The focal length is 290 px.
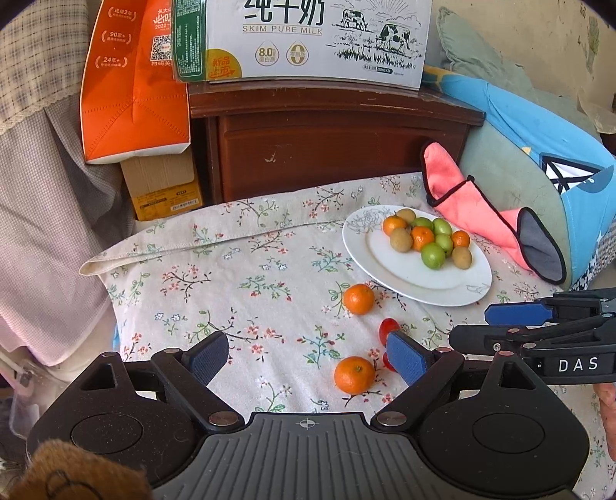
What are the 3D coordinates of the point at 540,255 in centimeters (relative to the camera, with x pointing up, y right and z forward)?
(1.7, 38.0, 35.9)

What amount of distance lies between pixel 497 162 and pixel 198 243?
0.511 m

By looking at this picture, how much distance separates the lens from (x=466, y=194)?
42.5 cm

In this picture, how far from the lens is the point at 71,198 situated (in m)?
0.298

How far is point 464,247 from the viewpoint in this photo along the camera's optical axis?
1.071 ft

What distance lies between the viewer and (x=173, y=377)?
0.077 metres

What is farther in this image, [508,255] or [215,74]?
[508,255]

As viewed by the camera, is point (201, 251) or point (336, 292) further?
point (201, 251)

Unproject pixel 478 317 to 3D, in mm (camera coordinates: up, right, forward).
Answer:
(-58, 192, 282)

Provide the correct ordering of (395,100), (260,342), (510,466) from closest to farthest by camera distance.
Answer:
(510,466) < (260,342) < (395,100)

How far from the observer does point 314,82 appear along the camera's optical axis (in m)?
0.314

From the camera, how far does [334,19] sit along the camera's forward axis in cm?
28.0

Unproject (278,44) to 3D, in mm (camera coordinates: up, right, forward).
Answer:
(282, -38, 284)

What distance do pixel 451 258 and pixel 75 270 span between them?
0.561 metres

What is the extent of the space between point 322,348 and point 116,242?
43.3 centimetres

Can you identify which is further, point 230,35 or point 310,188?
point 310,188

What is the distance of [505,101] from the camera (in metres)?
0.357

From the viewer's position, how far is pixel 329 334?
0.257m

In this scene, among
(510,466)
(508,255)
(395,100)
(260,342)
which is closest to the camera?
(510,466)

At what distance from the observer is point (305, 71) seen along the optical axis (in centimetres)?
32.0

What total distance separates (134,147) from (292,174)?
235 millimetres

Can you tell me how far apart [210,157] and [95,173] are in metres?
0.197

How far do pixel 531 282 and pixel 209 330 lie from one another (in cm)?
43.4
